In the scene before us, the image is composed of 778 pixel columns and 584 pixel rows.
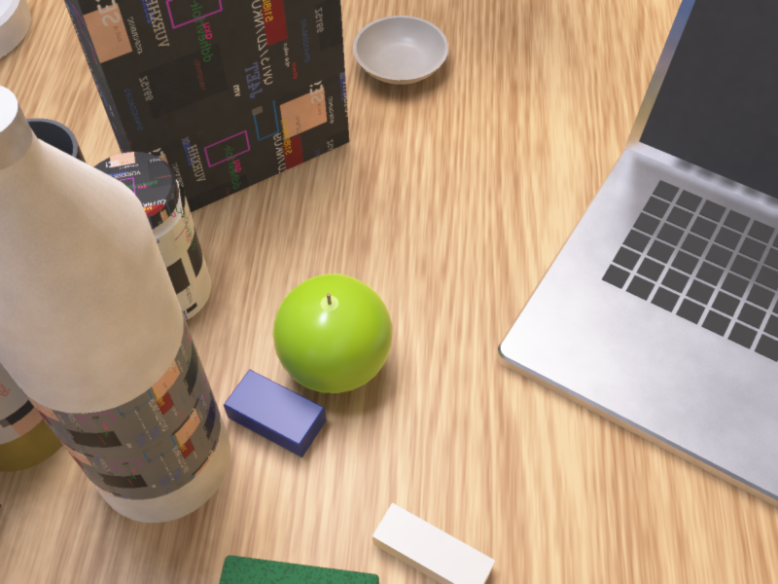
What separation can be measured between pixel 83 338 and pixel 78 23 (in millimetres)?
271

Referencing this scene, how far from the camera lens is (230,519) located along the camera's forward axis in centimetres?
55.4

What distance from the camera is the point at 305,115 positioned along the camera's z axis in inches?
26.78

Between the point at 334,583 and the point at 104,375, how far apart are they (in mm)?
187

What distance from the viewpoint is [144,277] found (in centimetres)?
38.6

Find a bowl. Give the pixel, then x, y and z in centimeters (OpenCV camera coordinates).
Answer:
(401, 49), at (1.1, -21.8, 79.0)

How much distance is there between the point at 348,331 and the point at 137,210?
0.634 ft

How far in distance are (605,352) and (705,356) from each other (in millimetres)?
68

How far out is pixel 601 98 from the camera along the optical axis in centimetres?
76.0

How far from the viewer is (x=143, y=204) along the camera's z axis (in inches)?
21.25

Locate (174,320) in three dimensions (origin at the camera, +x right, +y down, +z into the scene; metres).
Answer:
(-0.105, 0.014, 0.433)

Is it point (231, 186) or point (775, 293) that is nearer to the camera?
point (775, 293)

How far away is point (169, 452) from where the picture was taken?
0.49 metres

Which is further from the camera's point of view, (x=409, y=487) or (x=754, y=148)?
(x=754, y=148)

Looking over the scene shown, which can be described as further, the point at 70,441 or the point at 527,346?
the point at 527,346

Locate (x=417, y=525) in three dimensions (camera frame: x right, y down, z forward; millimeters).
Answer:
(17, 142, 536)

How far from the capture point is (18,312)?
356mm

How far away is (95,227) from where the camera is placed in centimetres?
35.9
